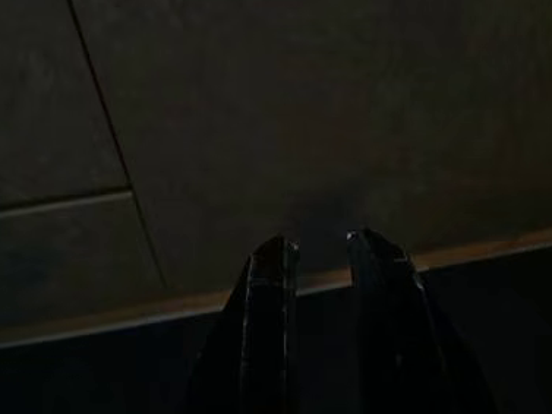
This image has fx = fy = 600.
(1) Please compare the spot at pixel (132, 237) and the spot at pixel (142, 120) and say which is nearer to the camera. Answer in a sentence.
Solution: Comparing how far the spot at pixel (132, 237) and the spot at pixel (142, 120) are from the camera, the nearer is the spot at pixel (142, 120).
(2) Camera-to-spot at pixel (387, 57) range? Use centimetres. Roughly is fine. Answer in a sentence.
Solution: Measured from the camera, the spot at pixel (387, 57) is 49 cm away.
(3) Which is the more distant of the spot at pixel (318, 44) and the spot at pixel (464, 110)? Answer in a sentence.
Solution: For the spot at pixel (318, 44) versus the spot at pixel (464, 110), the deeper object is the spot at pixel (464, 110).
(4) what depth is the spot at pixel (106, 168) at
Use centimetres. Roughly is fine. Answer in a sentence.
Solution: Relative to the camera, the spot at pixel (106, 168) sits at a depth of 54 cm.
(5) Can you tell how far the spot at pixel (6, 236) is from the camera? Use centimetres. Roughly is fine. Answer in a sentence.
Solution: From the viewpoint of this photo, the spot at pixel (6, 236) is 60 cm away.
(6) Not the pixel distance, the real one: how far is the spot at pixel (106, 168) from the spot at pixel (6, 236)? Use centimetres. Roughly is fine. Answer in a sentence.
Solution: The vector from the spot at pixel (106, 168) to the spot at pixel (6, 236) has a length of 14 cm.
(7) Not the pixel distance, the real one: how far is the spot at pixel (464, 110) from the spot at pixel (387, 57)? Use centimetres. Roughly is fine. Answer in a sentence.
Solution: The distance of the spot at pixel (464, 110) from the spot at pixel (387, 57) is about 12 cm.
